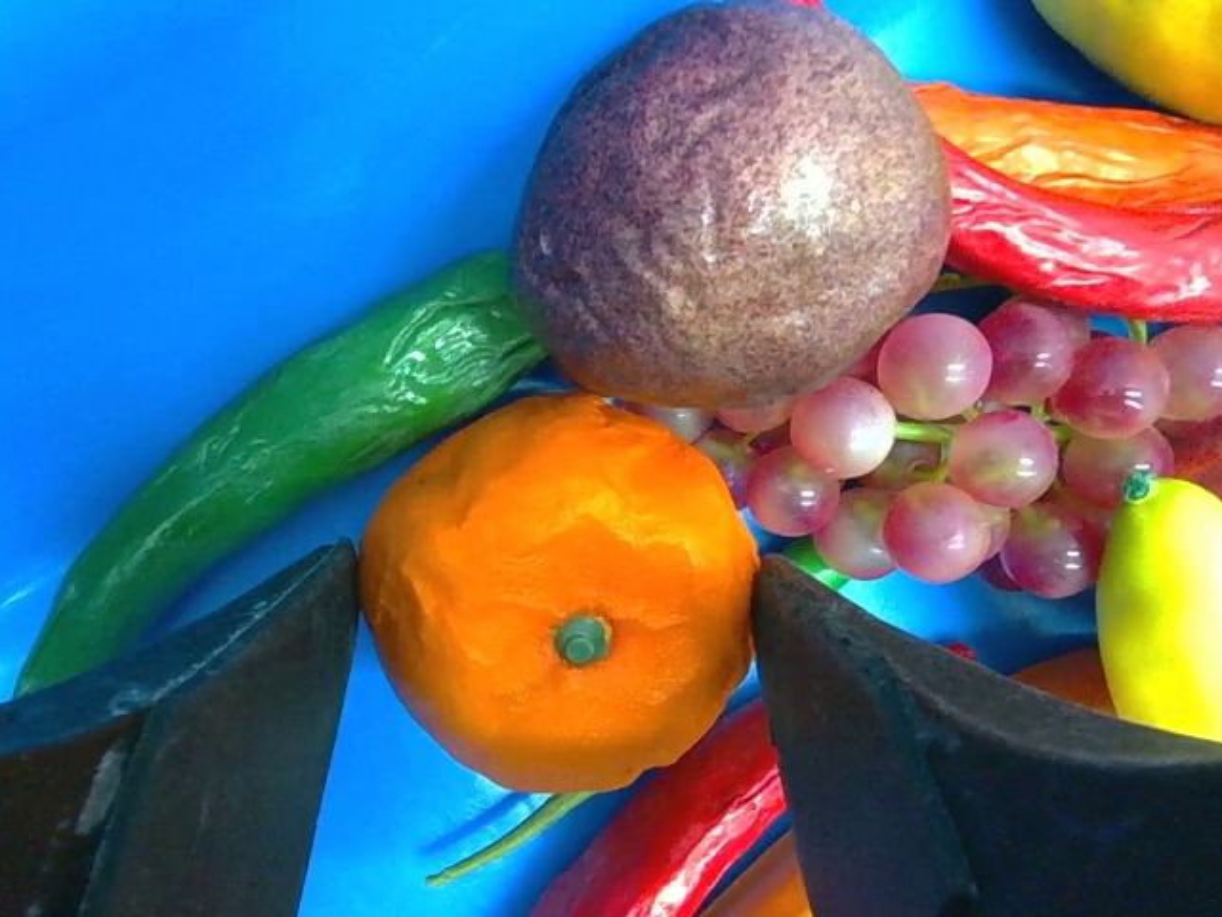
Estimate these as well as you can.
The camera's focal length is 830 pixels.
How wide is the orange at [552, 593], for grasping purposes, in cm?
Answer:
That'd be about 6.1 centimeters.
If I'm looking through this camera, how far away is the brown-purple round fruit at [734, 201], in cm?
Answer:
About 9.1 centimeters from the camera.
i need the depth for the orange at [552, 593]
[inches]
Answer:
It's roughly 4.9 inches from the lens.
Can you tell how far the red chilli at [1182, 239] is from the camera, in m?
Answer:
0.141 meters from the camera.
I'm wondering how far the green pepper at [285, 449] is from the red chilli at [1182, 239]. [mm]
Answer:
~161 millimeters
